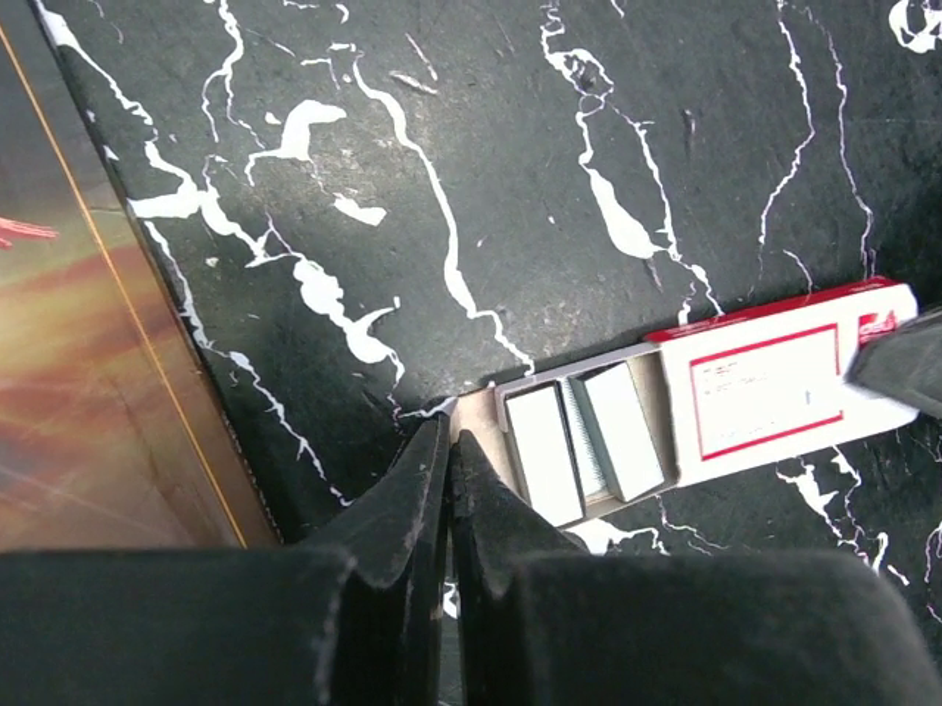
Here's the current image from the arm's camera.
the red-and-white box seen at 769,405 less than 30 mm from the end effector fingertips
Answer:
no
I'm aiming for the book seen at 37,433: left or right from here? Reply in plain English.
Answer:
Relative to the gripper, the book seen at 37,433 is on the left.
